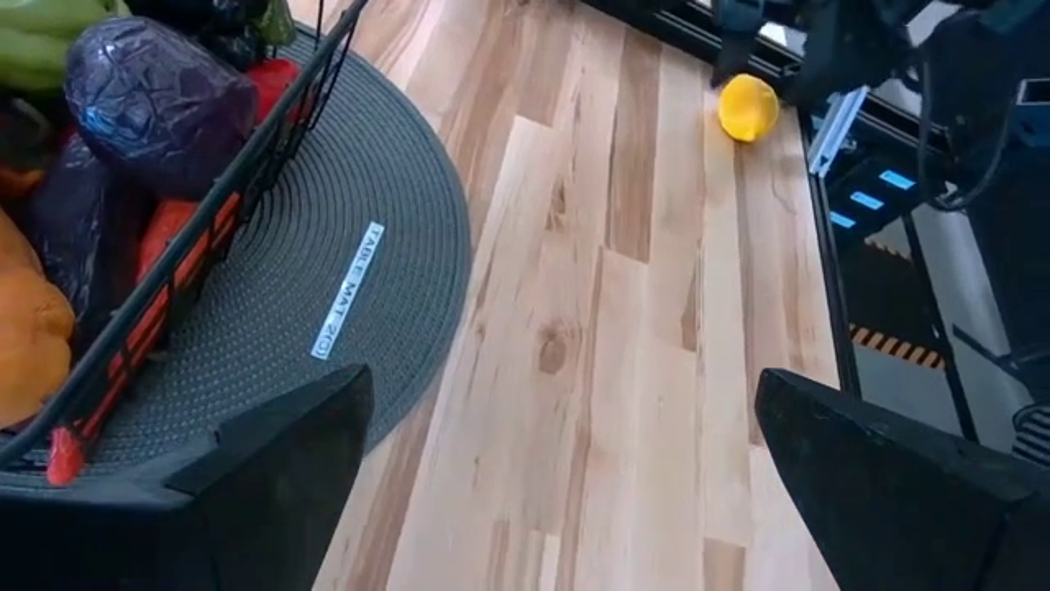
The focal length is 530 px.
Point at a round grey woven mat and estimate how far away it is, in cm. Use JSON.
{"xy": [369, 230], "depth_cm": 33.9}
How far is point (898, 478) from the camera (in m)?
0.073
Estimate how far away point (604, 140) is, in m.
0.462
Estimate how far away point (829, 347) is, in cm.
44.4
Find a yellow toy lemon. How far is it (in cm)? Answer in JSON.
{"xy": [747, 109], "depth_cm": 51.4}
